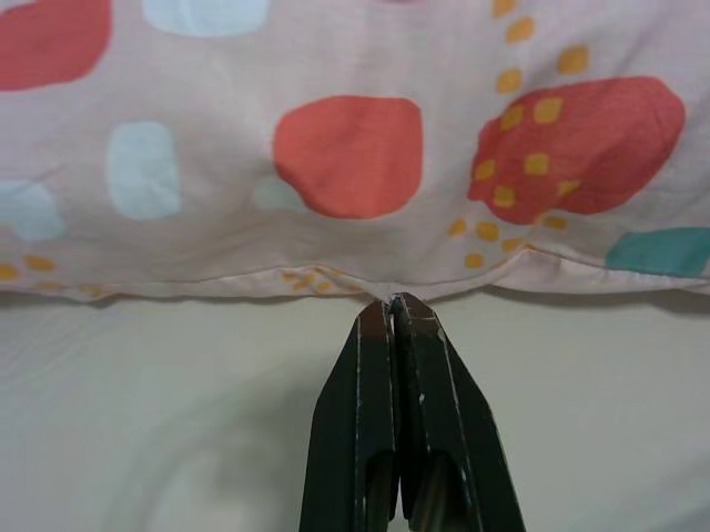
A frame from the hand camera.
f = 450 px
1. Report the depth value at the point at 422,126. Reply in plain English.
Looks like 17.2 centimeters.
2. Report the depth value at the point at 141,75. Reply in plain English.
Looks like 18.7 centimeters.
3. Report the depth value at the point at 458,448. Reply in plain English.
Looks like 6.5 centimeters.
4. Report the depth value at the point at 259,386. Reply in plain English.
Looks like 25.9 centimeters.
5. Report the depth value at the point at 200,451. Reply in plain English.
Looks like 25.6 centimeters.
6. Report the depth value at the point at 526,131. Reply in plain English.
Looks like 16.4 centimeters.
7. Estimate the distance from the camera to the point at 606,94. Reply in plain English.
It's about 15.3 centimeters away.
